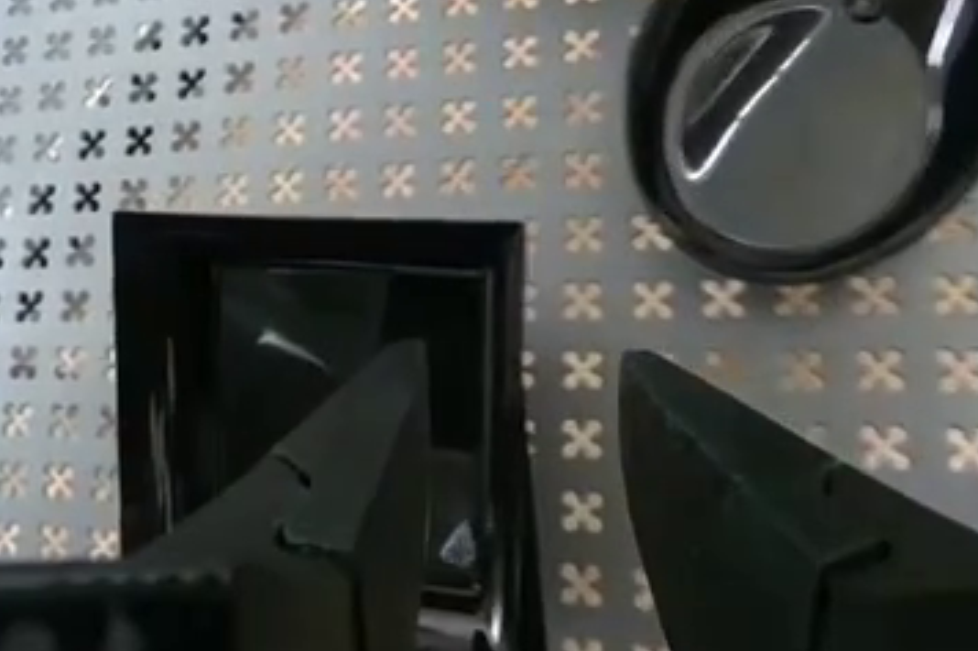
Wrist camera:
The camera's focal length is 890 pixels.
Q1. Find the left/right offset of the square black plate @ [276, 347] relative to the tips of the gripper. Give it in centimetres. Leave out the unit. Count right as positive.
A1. -3.9

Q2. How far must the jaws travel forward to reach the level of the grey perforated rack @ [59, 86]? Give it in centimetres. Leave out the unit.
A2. 12.5

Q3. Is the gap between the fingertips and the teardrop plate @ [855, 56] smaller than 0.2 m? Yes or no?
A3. Yes

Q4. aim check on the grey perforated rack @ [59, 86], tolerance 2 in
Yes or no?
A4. No

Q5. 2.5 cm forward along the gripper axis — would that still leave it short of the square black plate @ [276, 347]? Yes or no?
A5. Yes

